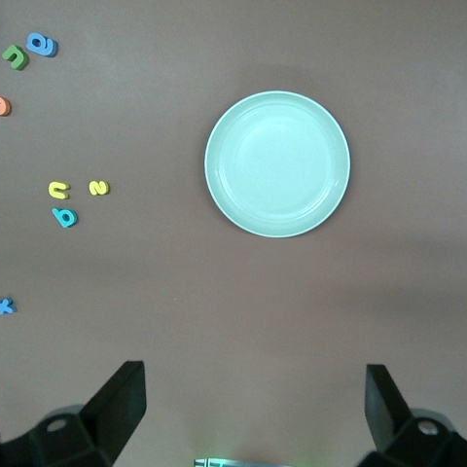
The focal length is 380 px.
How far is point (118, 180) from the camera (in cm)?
54.8
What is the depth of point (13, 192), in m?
0.554
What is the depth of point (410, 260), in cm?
57.1
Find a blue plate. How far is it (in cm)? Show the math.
Pixel: (277, 156)
Endpoints: (277, 91), (277, 236)
Size in pixels = 236 - 91 = 145 px
Actual size ≈ 19.8 cm
Distance from the camera = focal length × actual size / size in pixels = 380 × 19.8 / 145 = 51.9 cm
